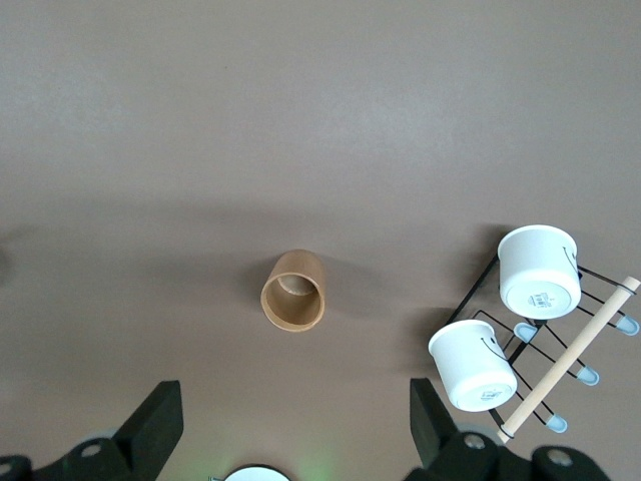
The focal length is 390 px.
(1) Tell me the distance from the viewpoint to the surface at 85,406.
Solution: 67.0 centimeters.
(2) Identify the one closer to the camera: the surface at 368,407 or the surface at 314,94.
Solution: The surface at 314,94.
(3) Can you tell how far the surface at 493,215 is from the camera?
Solution: 59.0 centimeters.
(4) In this picture, how far from the camera is the surface at 103,160?
Solution: 57.9 centimeters.
(5) Does the surface at 241,377 sit beyond the 29 centimeters mark from the camera?
Solution: Yep.
(6) What's the camera's distance to the surface at 299,250?
Solution: 60.5 centimeters.
